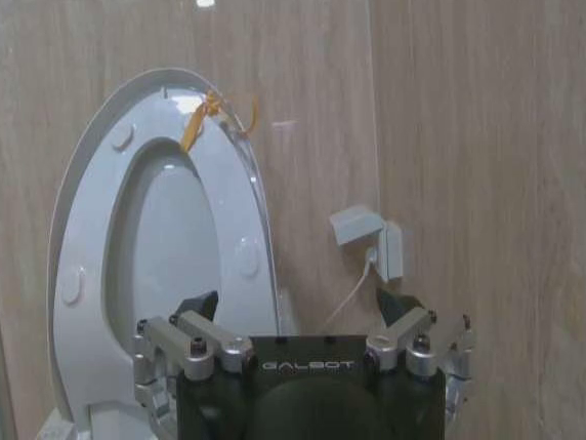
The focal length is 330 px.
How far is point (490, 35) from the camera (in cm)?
44.6
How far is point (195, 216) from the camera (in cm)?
62.1
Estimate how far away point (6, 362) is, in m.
0.878
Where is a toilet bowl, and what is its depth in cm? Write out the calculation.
Pixel: (161, 225)
Edges: (49, 259), (271, 246)
Size in pixels = sqrt((271 - 49)^2 + (259 - 246)^2) = 222 px
Real size: about 38.4 cm
Distance = focal length * real size / size in pixels = 330 * 38.4 / 222 = 57.1 cm
